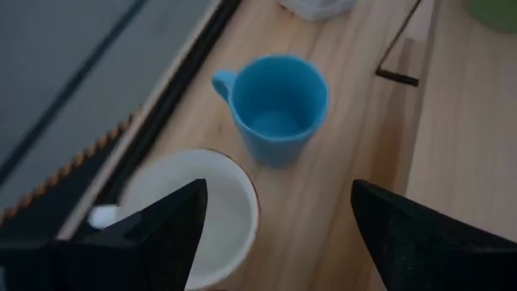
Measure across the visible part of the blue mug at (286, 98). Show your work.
Real span ≈ 8.7 cm
Opposite edges: (236, 126), (323, 78)
Span in pixels = √((323 − 236)² + (126 − 78)²) = 99 px
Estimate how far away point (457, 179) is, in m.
0.14
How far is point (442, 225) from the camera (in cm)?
6.7
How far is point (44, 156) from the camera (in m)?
1.24
